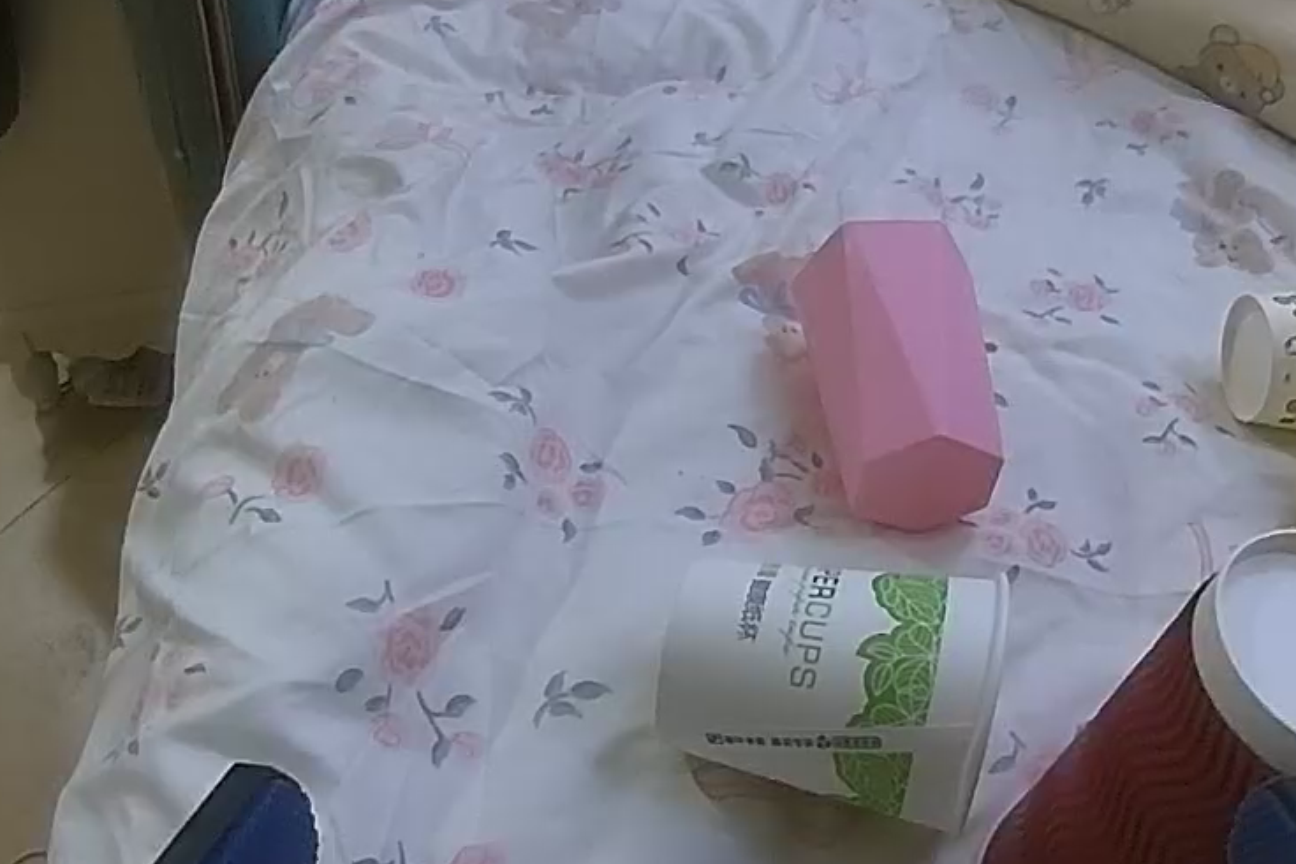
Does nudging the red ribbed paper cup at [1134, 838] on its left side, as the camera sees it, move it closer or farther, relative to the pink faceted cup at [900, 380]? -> Farther.
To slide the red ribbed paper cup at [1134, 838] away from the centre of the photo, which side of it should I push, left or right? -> Left.
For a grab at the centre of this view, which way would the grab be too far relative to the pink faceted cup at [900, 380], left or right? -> Left.
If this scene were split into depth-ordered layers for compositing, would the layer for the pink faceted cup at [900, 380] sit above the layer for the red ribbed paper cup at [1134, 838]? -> No.
